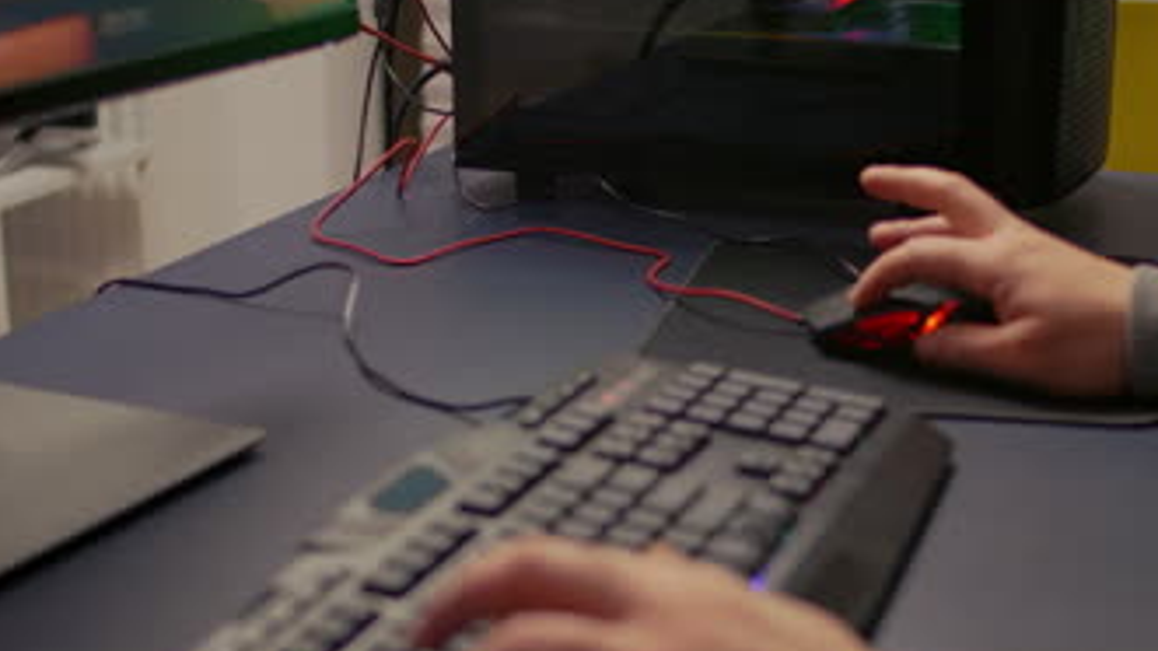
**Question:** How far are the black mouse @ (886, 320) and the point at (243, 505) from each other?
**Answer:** 0.44 meters

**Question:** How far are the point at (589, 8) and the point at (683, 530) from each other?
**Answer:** 0.78 meters

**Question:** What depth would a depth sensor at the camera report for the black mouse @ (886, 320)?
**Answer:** 1.65 meters

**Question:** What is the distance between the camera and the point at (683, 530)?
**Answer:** 1.31 meters

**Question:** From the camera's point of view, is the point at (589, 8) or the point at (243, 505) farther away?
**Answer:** the point at (589, 8)

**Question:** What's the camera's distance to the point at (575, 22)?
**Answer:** 2.00 meters

